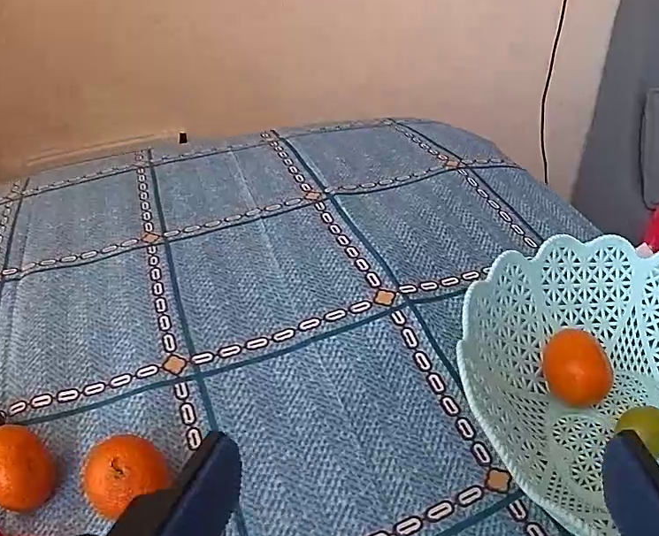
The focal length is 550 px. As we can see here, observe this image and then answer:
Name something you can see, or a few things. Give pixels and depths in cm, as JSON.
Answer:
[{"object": "checked bedspread", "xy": [282, 283], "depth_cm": 33.8}]

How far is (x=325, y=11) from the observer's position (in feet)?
3.49

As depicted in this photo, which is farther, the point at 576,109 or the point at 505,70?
the point at 576,109

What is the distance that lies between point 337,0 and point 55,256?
90.9 cm

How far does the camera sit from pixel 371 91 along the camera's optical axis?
3.960 feet

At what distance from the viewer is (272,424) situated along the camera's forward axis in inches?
10.27

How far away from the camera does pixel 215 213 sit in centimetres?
40.9

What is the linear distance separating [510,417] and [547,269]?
0.09 m

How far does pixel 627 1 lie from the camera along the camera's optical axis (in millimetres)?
1201

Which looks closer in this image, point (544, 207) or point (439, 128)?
point (544, 207)

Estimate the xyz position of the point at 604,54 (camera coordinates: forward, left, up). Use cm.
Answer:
(131.7, -75.4, 62.2)

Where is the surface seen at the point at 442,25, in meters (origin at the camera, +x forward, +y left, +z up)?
(1.155, -0.244, 0.566)

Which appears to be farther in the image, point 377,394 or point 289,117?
point 289,117

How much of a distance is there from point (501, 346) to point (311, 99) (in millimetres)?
1015

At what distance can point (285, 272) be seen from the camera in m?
0.35

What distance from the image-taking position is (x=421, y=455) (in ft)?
0.80

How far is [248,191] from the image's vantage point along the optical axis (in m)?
0.43

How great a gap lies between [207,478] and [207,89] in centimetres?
110.0
